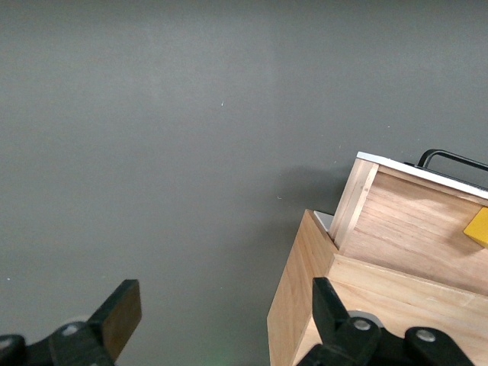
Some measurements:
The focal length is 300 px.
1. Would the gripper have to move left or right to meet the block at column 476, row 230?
Right
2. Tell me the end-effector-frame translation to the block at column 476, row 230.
35.0 centimetres to the right, 2.7 centimetres down and 26.7 centimetres forward
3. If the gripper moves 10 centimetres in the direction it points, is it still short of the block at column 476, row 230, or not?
Yes
